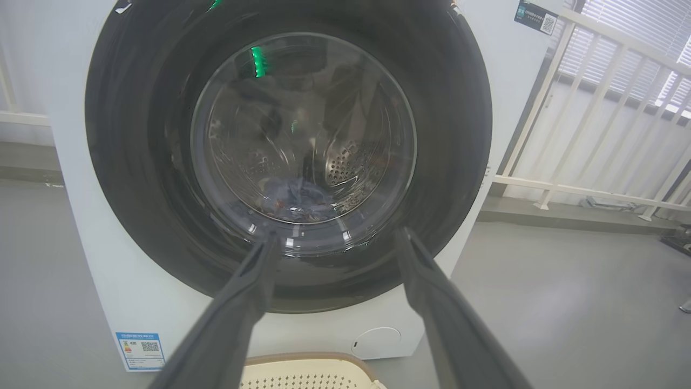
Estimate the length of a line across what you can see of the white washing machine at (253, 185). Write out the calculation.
Physical size ≈ 58.1 cm
Edges: (66, 185), (488, 185)
Size in the image = 488 - 66 = 422 px
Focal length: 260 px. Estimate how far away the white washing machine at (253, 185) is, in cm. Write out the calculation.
Distance from the camera = focal length · physical size / size in the image = 260 · 58.1 / 422 = 35.8 cm
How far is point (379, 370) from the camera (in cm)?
58.9
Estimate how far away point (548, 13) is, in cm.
31.9
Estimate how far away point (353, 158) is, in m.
0.386
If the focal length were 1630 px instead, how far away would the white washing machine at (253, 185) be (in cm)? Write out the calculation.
Distance from the camera = focal length · physical size / size in the image = 1630 · 58.1 / 422 = 224.4 cm
